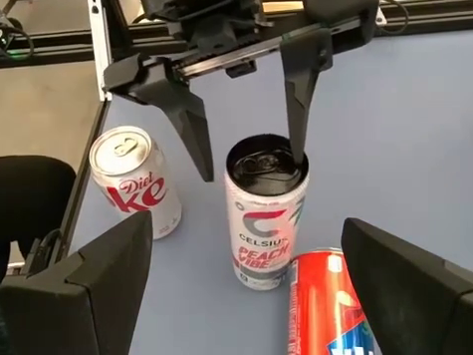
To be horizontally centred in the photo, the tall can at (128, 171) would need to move right.
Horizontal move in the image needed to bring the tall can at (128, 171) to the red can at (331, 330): right.
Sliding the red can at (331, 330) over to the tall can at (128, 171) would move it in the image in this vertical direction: up.
